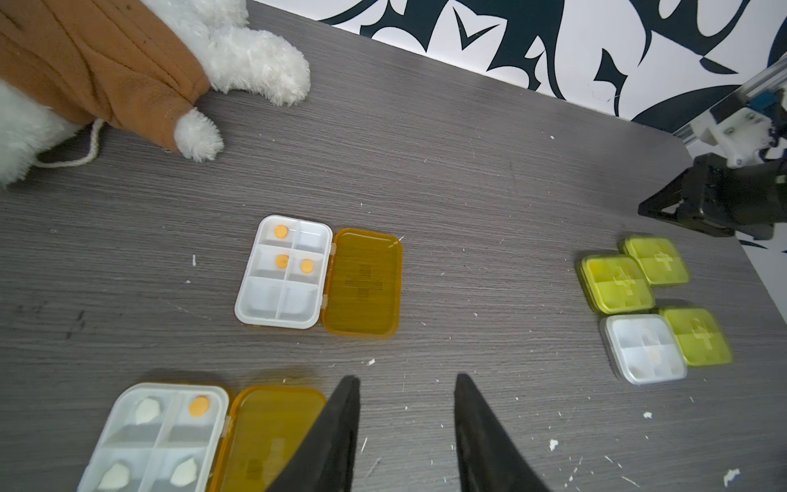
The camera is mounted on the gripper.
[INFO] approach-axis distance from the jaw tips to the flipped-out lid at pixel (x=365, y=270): 6.8 in
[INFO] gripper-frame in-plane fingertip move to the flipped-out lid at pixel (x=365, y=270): Left by 1.4 in, down by 2.6 in
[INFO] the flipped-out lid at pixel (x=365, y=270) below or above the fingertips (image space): Above
